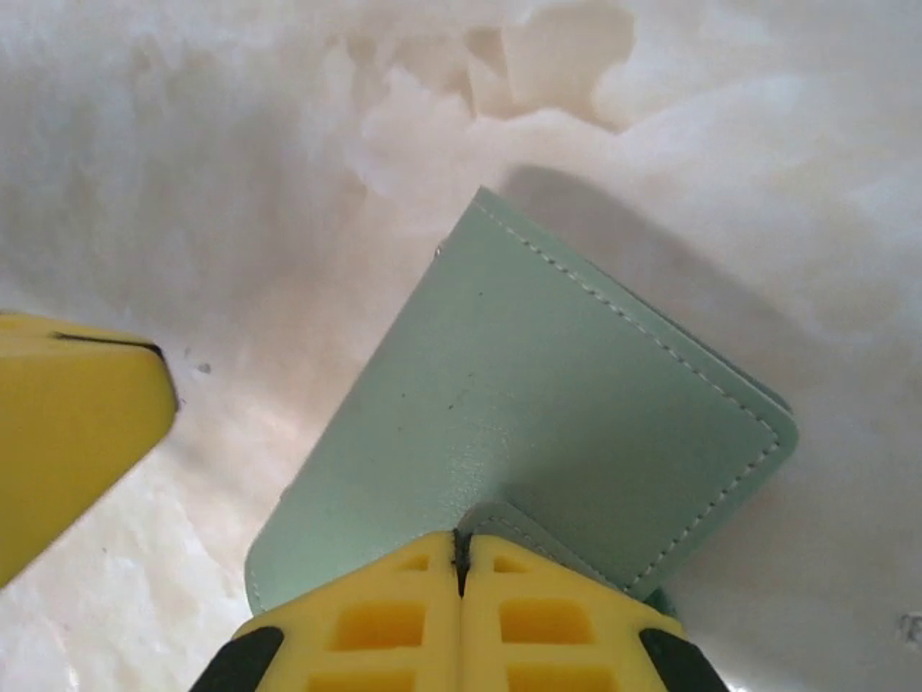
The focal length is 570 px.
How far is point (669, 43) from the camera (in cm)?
11.2
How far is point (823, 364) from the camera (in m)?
0.099
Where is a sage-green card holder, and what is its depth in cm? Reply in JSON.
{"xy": [526, 388], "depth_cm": 10.4}
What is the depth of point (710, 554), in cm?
10.6
